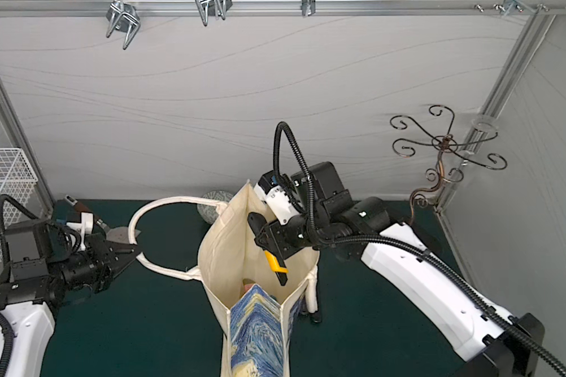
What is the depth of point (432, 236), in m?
1.140
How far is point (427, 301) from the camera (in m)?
0.508
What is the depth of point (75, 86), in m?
0.963
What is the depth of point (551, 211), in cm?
85.7
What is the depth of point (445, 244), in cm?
115.3
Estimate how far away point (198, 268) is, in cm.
73.5
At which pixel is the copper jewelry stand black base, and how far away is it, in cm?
(448, 142), 91.2 cm
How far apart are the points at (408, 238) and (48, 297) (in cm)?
49.5
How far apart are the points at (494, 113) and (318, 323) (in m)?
0.679
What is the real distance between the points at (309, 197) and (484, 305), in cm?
26.1
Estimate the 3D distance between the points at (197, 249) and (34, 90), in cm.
60.5
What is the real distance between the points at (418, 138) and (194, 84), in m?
0.527
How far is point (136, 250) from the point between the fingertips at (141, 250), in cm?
1.2
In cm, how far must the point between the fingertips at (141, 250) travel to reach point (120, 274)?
6.4
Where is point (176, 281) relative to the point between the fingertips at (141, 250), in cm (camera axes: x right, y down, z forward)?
7.1, 5.3, -4.2
